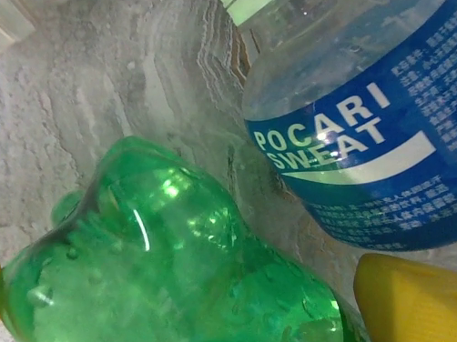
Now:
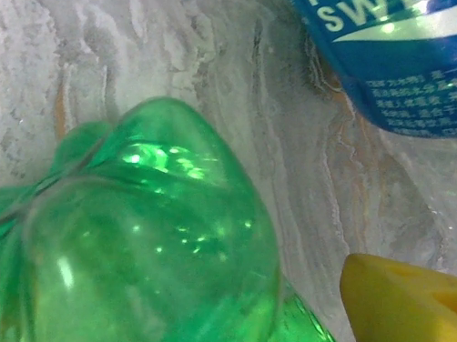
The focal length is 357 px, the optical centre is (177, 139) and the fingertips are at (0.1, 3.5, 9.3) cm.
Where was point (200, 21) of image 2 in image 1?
[184, 151]
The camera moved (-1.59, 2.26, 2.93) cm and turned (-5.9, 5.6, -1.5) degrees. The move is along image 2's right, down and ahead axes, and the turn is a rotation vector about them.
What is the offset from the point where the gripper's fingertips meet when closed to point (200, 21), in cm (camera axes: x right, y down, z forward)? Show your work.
Same point in image 1: (184, 151)
Lens distortion: small
Corrected for the turn = (184, 151) rotated by (5.9, -5.6, 1.5) degrees = (149, 114)
Shift in y = 114 - 21 = 93 px
Pixels from centre = 114 - 139 = -25 px
Depth = (focal length * move down - pixels from centre * move ahead) / shift = (357 * 2.26 - (-25) * 2.93) / 93 = (806.82 - (-73.25)) / 93 = 880.07 / 93 = 9.5 cm
Right of the camera = (x - centre x) * depth / focal length = (200 - 177) * 9.5 / 357 = 0.6 cm
Down from the camera = (y - centre y) * depth / focal length = (21 - 139) * 9.5 / 357 = -3.1 cm
Offset = (right, down, depth) - fingertips = (0.6, -3.1, 9.5) - (0.1, 3.5, 9.3) = (0.5, -6.6, 0.2) cm
Between the fingers? no
